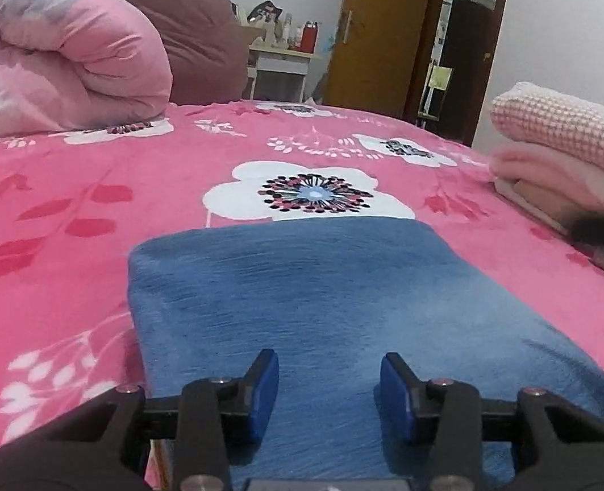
Operator: i need the depth for the pink bedspread @ (x=41, y=227)
Don't use digits.
Robot: Thirteen inches.
Operator: i need the depth for point (x=149, y=294)
Don't use digits.
Robot: Seven inches.
Operator: i need the depth for point (x=316, y=31)
Don't use digits.
Robot: Eighty-three inches.
Operator: i need the depth for point (x=444, y=330)
Don't use digits.
Robot: Seven inches.
Operator: i need the depth for point (x=413, y=305)
Don't use digits.
Robot: Eight inches.
Operator: i need the depth for point (x=450, y=206)
Don't use digits.
Robot: Twenty-three inches.
